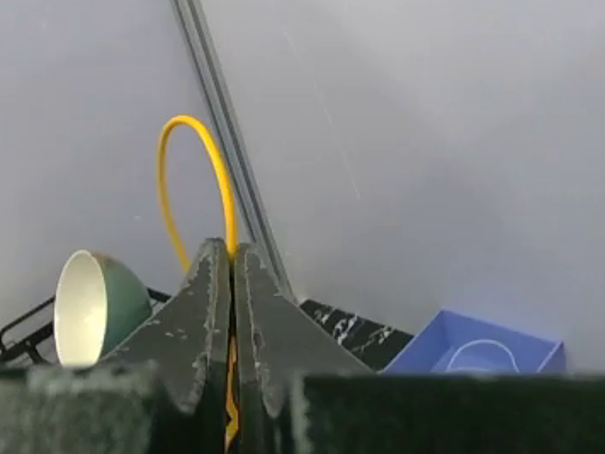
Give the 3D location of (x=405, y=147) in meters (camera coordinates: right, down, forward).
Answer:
(0.126, -0.100, 0.834)

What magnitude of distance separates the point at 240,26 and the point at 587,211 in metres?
0.502

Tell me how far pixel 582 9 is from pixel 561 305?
35.2 centimetres

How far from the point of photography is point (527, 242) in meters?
0.791

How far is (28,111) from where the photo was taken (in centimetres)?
82.8

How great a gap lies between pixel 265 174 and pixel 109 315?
409 mm

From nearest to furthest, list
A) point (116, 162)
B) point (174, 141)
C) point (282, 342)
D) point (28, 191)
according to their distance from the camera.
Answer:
point (282, 342)
point (28, 191)
point (116, 162)
point (174, 141)

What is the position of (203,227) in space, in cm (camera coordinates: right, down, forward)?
(-16.0, 0.0, 105.9)

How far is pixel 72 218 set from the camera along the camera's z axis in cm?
89.7

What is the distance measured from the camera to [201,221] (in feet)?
3.458

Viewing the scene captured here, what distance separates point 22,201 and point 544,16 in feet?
2.140

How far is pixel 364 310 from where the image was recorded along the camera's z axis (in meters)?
1.082

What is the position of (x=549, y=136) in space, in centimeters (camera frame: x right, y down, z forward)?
(25.1, -9.3, 69.7)

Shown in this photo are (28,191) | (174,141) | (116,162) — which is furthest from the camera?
(174,141)

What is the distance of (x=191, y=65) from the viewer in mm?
988

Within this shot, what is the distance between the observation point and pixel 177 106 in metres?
0.984

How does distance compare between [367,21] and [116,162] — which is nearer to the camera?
[367,21]

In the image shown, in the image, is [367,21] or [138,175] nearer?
[367,21]

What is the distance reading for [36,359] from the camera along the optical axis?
2.803ft

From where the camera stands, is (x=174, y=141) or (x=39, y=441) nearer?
(x=39, y=441)

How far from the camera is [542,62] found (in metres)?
0.656

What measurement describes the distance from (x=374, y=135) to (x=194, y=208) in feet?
1.086

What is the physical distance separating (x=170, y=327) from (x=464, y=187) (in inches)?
29.35
